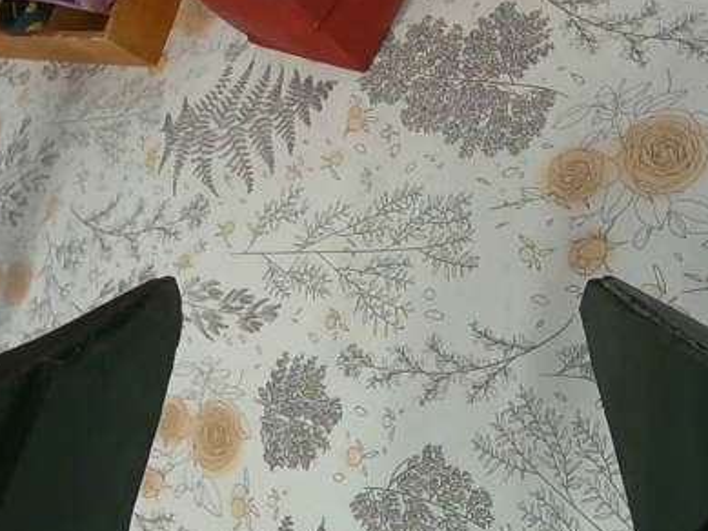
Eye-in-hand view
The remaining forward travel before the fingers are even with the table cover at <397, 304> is 0.12 metres.
